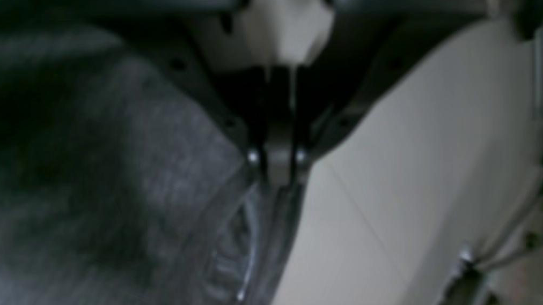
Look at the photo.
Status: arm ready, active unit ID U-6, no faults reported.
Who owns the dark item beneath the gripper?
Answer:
I can't tell who owns it from the photo.
The spot located at (232, 261) and the surface at (66, 109): which is further from the camera?
Answer:
the spot located at (232, 261)
Would you say the spot located at (76, 196) sits under 77 millimeters away from the camera?
Answer:
nope
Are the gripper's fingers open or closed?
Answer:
Closed, or nearly so
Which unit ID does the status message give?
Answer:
U-6
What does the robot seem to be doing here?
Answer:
It seems to be handling a piece of dark cloth on a pale surface.
